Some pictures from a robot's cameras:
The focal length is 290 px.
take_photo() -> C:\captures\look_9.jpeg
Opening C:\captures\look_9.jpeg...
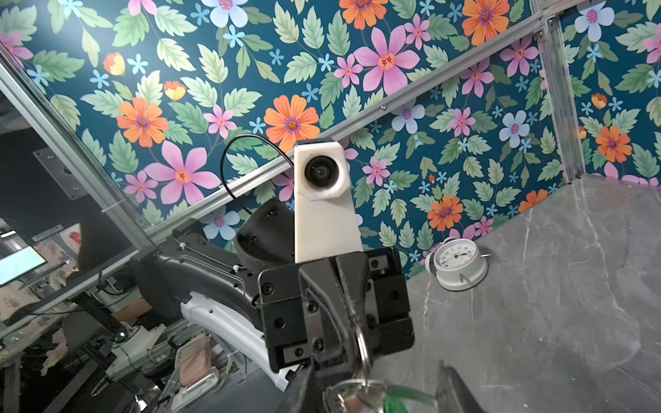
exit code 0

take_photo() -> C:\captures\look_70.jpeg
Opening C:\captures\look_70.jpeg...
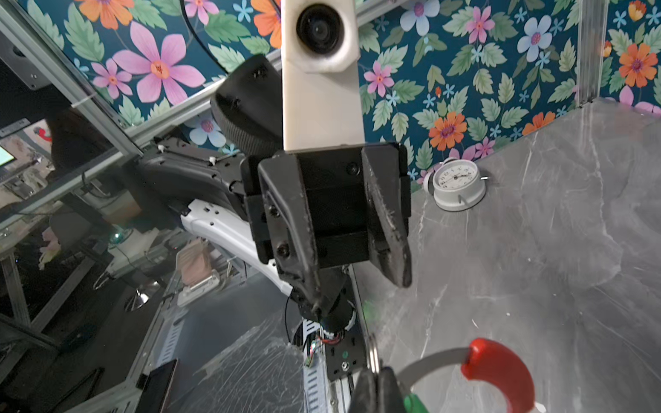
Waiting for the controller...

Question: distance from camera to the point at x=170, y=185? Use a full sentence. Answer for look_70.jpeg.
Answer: Looking through the camera, the point at x=170, y=185 is about 39.6 cm away.

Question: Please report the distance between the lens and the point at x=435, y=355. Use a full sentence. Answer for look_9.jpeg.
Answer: The depth at the point at x=435, y=355 is 48.6 cm.

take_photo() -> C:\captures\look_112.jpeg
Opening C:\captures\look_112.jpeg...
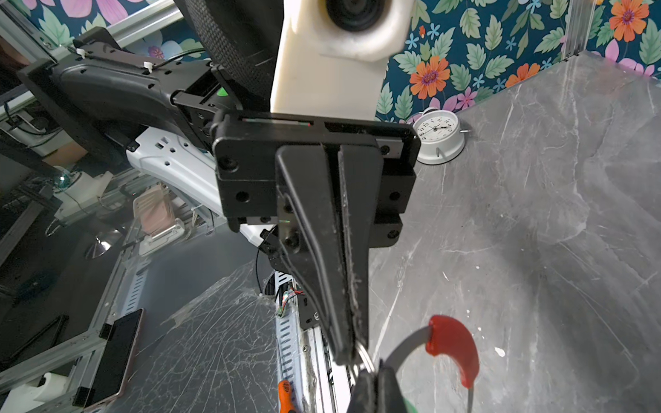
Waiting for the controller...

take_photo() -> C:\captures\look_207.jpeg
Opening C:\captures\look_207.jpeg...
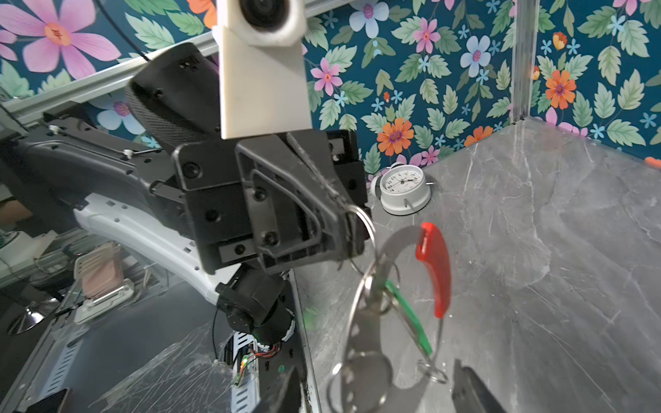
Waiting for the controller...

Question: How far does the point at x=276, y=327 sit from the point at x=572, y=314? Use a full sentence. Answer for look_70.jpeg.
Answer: In the real scene, the point at x=572, y=314 and the point at x=276, y=327 are separated by 52.7 cm, point to point.

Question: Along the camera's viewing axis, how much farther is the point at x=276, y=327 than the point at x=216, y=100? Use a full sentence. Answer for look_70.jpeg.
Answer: Measured from the camera, the point at x=276, y=327 sits behind the point at x=216, y=100 by 37.9 cm.

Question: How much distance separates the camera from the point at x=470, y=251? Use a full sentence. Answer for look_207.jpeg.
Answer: The image puts the point at x=470, y=251 at a depth of 48.4 cm.

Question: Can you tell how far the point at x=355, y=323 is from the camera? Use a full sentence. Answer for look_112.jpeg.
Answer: The point at x=355, y=323 sits 9.8 cm from the camera.

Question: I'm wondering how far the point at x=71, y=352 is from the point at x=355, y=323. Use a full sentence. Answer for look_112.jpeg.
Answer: Going straight from the point at x=355, y=323 to the point at x=71, y=352 covers 82.8 cm.

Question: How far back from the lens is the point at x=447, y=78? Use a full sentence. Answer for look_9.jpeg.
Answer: The z-distance from the camera to the point at x=447, y=78 is 64.6 cm.

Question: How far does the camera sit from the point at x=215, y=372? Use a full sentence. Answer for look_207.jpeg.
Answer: By my estimate, the point at x=215, y=372 is 49.7 cm from the camera.

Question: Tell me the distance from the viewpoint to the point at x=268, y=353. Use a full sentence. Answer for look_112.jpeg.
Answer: By my estimate, the point at x=268, y=353 is 48.6 cm from the camera.

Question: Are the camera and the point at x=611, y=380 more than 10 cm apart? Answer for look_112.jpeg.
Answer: Yes

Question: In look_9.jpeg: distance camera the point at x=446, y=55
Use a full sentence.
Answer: In camera coordinates, the point at x=446, y=55 has a depth of 64.9 cm.

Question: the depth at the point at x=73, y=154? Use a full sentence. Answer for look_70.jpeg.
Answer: Measured from the camera, the point at x=73, y=154 is 76.0 cm away.

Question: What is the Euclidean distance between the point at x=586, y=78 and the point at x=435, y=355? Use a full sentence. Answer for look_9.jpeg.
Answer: distance from the point at x=586, y=78 to the point at x=435, y=355 is roughly 67.9 cm

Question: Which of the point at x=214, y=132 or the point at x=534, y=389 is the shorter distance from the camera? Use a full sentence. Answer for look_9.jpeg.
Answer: Depth-wise, of the point at x=214, y=132 and the point at x=534, y=389, the nearer is the point at x=534, y=389.

